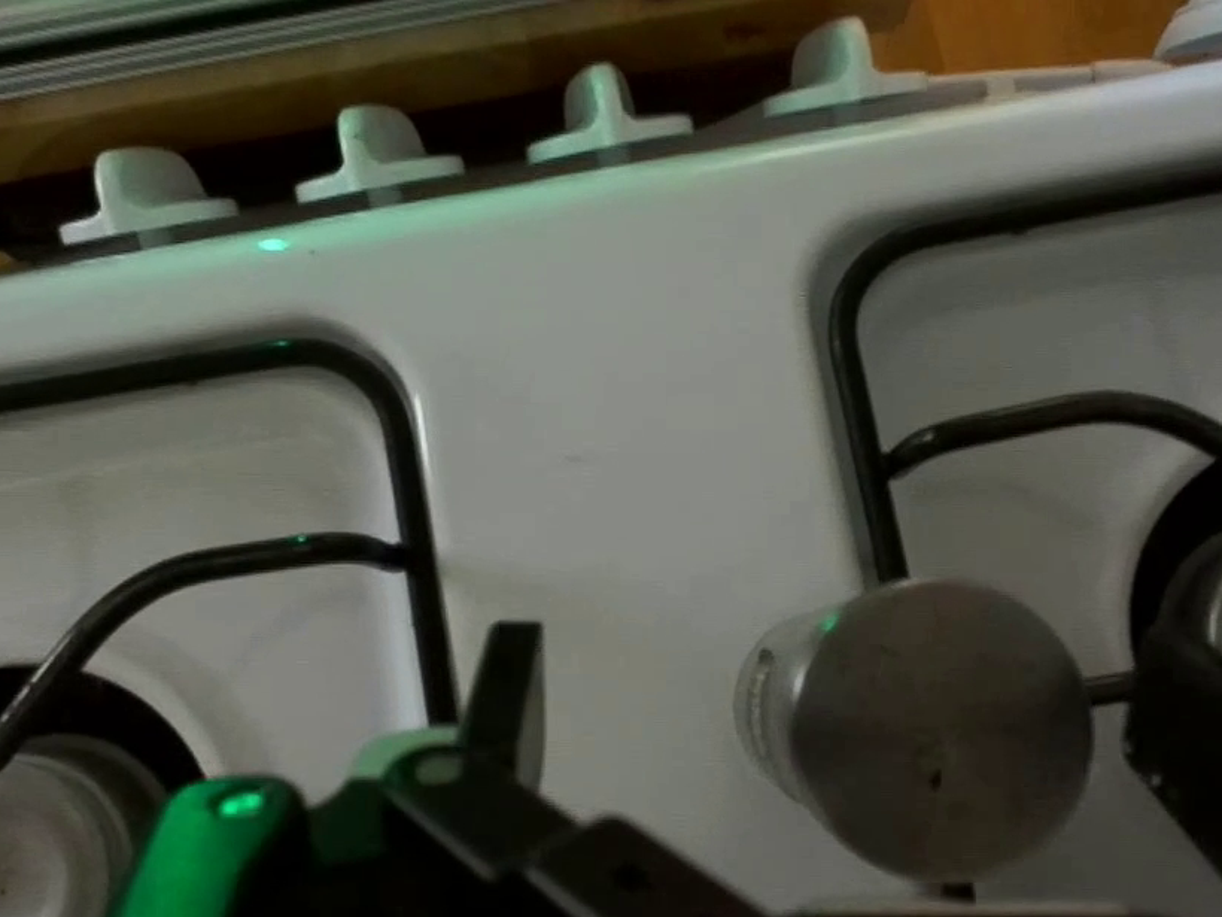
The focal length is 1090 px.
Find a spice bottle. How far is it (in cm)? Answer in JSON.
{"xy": [938, 729], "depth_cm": 15.5}
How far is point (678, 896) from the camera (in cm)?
8.8
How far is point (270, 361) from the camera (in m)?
0.266
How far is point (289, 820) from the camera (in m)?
0.105
